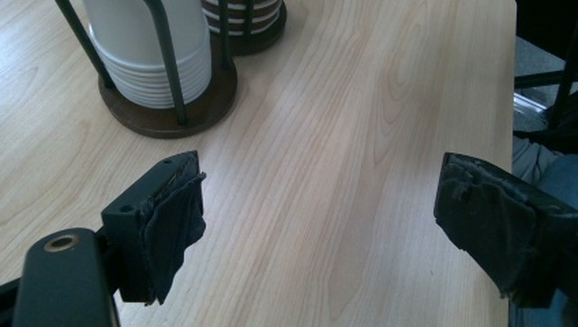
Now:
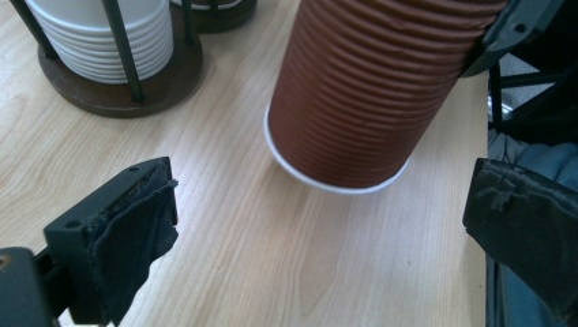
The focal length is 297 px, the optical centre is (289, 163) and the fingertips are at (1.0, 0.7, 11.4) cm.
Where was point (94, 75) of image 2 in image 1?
[145, 102]
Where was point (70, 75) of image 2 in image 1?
[125, 102]
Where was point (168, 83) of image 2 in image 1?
[207, 106]
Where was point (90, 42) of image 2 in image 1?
[144, 76]
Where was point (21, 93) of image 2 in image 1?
[85, 118]
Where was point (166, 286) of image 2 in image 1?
[211, 290]
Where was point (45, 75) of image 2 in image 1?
[104, 103]
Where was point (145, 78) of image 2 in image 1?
[188, 102]
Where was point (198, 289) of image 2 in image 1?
[238, 293]
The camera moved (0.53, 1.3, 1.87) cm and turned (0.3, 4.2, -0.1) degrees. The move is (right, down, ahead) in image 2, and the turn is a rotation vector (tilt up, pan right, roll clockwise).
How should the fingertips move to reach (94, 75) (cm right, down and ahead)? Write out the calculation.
Same point in image 1: (145, 102)
Lens distortion: small
Corrected for the turn = (145, 102) rotated by (-0.3, -4.2, 0.1) degrees = (117, 101)
Disparity in y = 101 - 75 = 26 px
Pixels from centre = 101 - 163 = -62 px
Depth = (focal length * move down - pixels from centre * move ahead) / disparity = (297 * 1.3 - (-62) * 1.87) / 26 = (386.1 - (-115.94)) / 26 = 502.04 / 26 = 19.3 cm
Right of the camera ~ -12.8 cm
Down from the camera ~ -5.8 cm
From the fingertips = (right, down, depth) - fingertips = (-12.8, -5.8, 19.3) - (1.0, 0.7, 11.4) = (-13.8, -6.5, 7.9) cm
Between the fingers? no
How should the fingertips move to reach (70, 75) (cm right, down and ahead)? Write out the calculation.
Same point in image 1: (125, 102)
Lens distortion: small
Corrected for the turn = (125, 102) rotated by (-0.3, -4.2, 0.1) degrees = (96, 101)
Disparity in x = 96 - 70 = 26 px
Pixels from centre = 96 - 289 = -193 px
Depth = (focal length * move right - pixels from centre * move ahead) / disparity = (297 * 0.53 - (-193) * 1.87) / 26 = (157.41 - (-360.91)) / 26 = 518.32 / 26 = 19.9 cm
Right of the camera ~ -14.8 cm
Down from the camera ~ -6.0 cm
From the fingertips = (right, down, depth) - fingertips = (-14.8, -6.0, 19.9) - (1.0, 0.7, 11.4) = (-15.8, -6.7, 8.5) cm
Between the fingers? no
